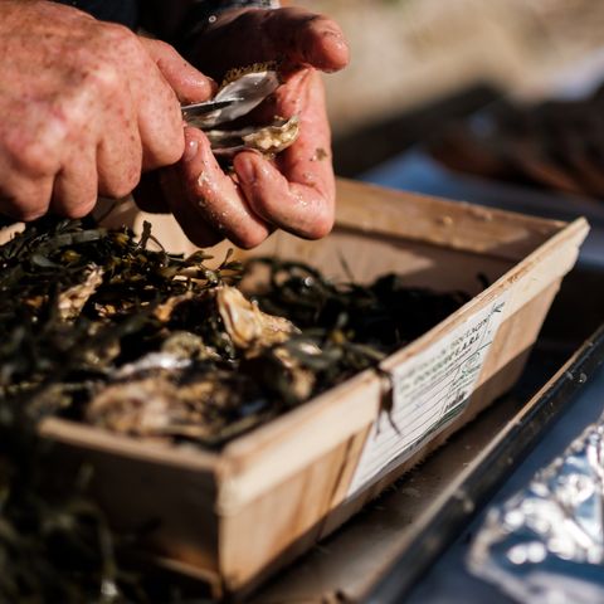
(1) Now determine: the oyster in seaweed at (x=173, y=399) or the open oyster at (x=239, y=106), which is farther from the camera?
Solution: open oyster
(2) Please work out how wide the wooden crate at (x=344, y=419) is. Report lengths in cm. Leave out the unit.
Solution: 19.4
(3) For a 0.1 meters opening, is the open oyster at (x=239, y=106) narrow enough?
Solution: yes
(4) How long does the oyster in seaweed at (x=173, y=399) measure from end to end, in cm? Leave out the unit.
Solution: 8.6
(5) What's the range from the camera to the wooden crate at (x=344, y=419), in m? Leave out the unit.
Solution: 0.705
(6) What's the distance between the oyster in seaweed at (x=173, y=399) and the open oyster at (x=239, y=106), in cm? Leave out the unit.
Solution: 25.8
